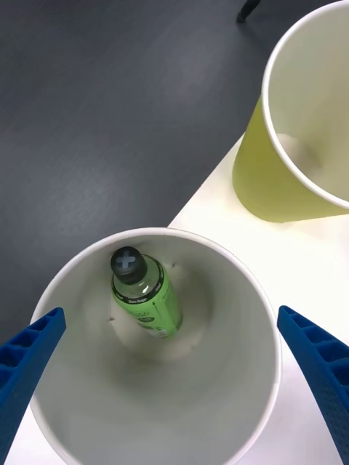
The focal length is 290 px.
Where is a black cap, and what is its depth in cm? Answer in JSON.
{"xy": [127, 265], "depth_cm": 25.6}
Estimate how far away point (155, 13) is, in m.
1.364
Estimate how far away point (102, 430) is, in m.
0.256
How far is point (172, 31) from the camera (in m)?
1.359
